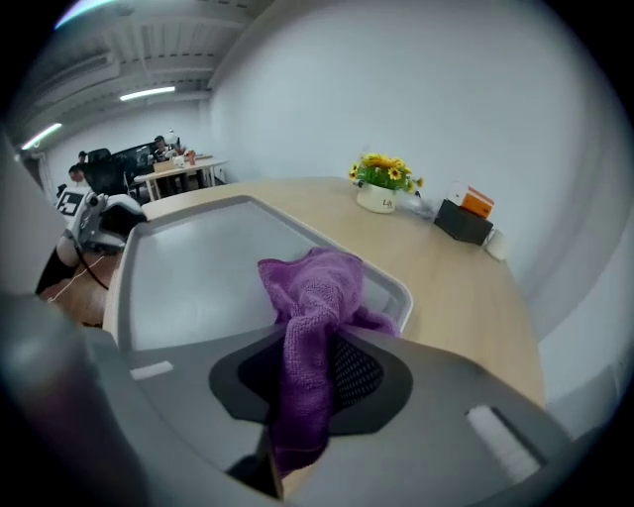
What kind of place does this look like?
It looks like an indoor office or workshop with white walls and a light wooden table in front.

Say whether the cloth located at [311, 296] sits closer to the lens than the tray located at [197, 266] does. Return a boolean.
true

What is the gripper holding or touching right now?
It is holding a purple cloth.

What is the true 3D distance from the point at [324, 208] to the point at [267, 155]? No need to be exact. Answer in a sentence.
The vector from the point at [324, 208] to the point at [267, 155] has a length of 144 cm.

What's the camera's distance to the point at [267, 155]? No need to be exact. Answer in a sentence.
The camera depth at the point at [267, 155] is 139 cm.

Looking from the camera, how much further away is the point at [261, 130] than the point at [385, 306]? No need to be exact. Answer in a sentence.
Taking the point at [385, 306] as the reference, the point at [261, 130] is farther away by 118 cm.

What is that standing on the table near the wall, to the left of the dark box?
It is a white pot of yellow flowers with green leaves.

